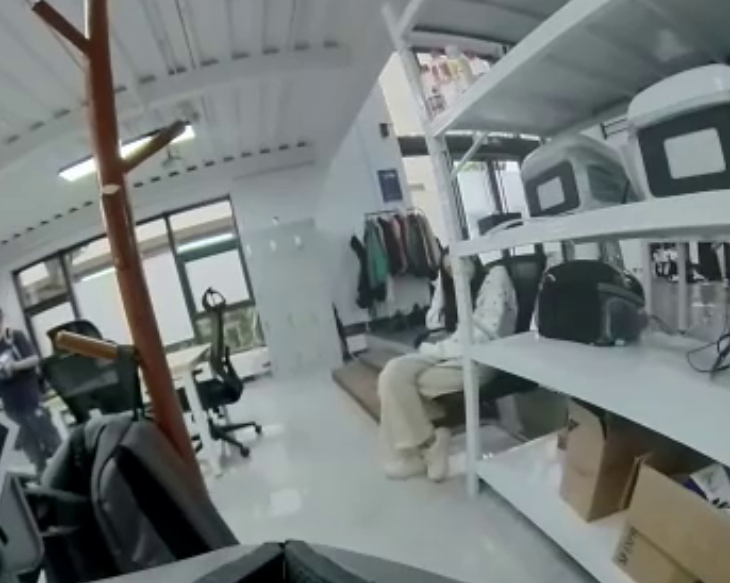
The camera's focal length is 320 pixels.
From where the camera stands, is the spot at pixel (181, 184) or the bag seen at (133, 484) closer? the bag seen at (133, 484)
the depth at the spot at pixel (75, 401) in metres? approx. 1.19 meters
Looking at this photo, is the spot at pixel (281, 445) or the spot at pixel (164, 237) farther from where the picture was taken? the spot at pixel (164, 237)
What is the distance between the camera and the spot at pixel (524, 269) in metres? approx. 1.46 meters
